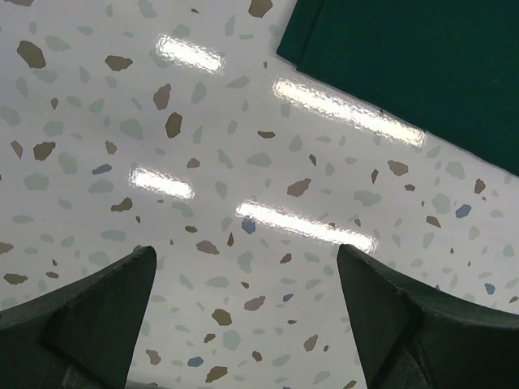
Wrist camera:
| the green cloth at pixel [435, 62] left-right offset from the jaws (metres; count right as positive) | +0.147 |
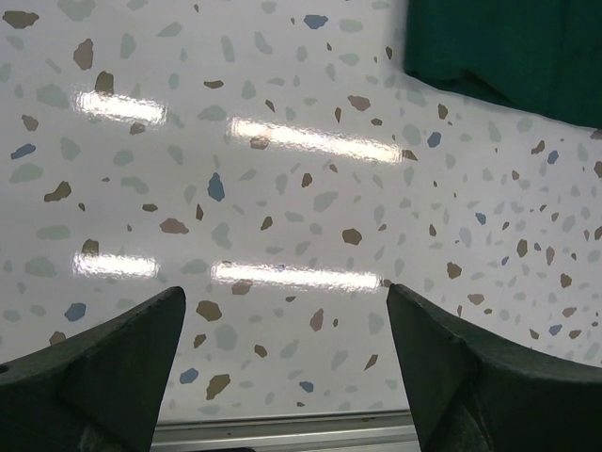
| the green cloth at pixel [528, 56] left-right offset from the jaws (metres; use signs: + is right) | +0.202 |
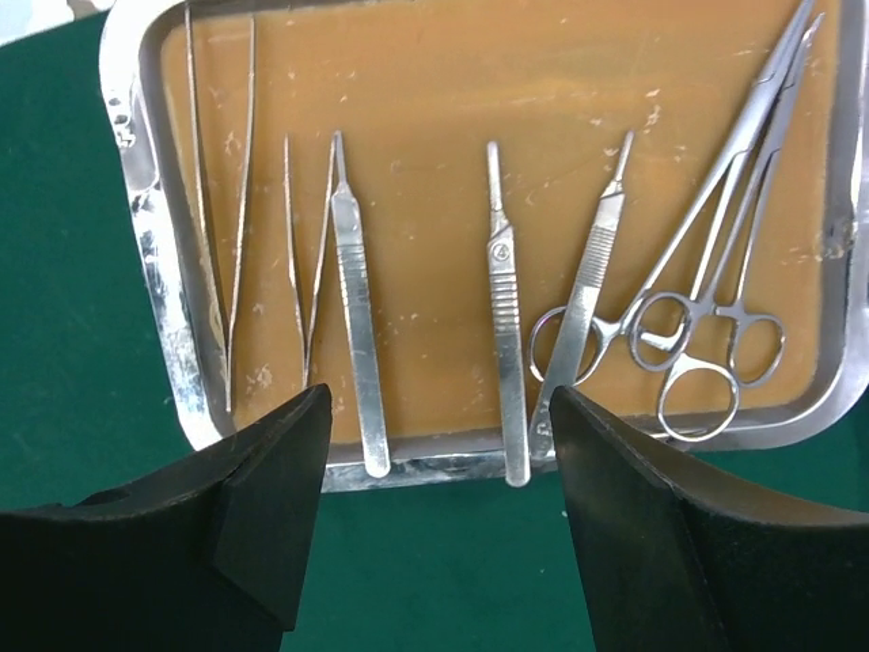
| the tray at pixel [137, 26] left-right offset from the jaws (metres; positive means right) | -0.098 |
